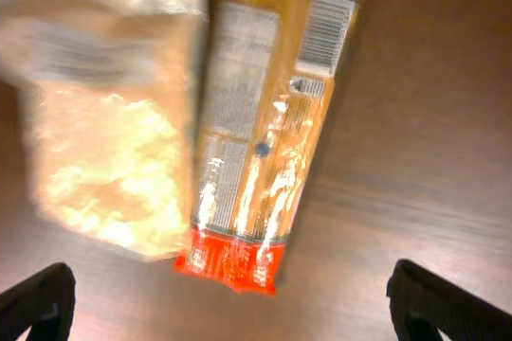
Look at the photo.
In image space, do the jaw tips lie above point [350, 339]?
Yes.
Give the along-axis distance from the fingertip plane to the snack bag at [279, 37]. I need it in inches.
5in along the approach axis.
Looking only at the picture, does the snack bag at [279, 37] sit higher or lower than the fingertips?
The snack bag at [279, 37] is higher in the picture.
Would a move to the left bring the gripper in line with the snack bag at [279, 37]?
no
